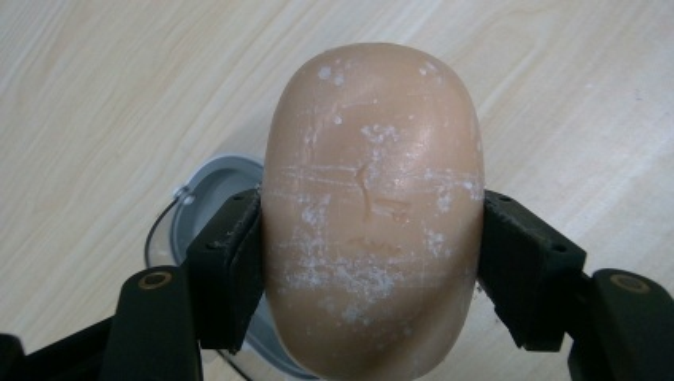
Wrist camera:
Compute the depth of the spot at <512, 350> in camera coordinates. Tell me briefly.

The spot at <512, 350> sits 20.1cm from the camera.

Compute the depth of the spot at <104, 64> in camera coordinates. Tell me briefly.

The spot at <104, 64> sits 24.8cm from the camera.

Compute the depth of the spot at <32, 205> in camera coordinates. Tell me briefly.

The spot at <32, 205> sits 25.3cm from the camera.

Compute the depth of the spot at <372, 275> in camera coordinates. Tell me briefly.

The spot at <372, 275> sits 7.5cm from the camera.

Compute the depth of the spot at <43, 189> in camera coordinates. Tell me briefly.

The spot at <43, 189> sits 25.2cm from the camera.

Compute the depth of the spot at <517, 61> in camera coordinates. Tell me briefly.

The spot at <517, 61> sits 20.7cm from the camera.

